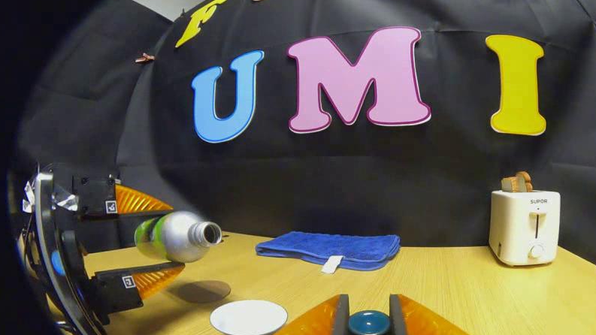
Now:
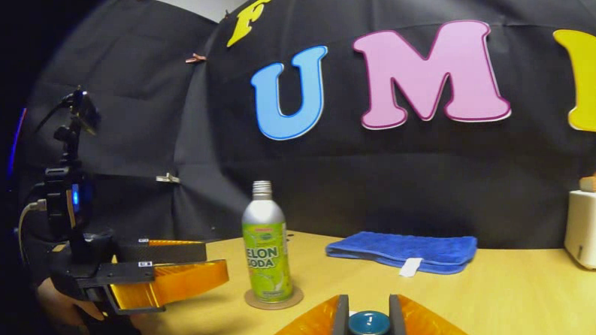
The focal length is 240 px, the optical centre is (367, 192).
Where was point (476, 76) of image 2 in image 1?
[400, 81]
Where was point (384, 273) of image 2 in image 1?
[307, 270]
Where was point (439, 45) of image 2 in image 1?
[368, 51]
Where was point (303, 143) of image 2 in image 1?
[235, 145]
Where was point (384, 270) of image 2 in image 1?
[308, 268]
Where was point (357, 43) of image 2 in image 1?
[291, 49]
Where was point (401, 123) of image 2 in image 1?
[325, 127]
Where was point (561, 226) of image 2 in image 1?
[483, 225]
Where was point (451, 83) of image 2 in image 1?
[375, 89]
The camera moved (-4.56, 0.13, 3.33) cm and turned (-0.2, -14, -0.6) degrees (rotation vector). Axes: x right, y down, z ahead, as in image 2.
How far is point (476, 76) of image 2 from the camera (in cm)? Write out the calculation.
Match in image 1: (400, 81)
Lens distortion: too large to triangulate
Depth ≈ 46.8 cm
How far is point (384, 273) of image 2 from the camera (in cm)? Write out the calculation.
Match in image 1: (307, 270)
Lens distortion: too large to triangulate
Depth ≈ 46.8 cm
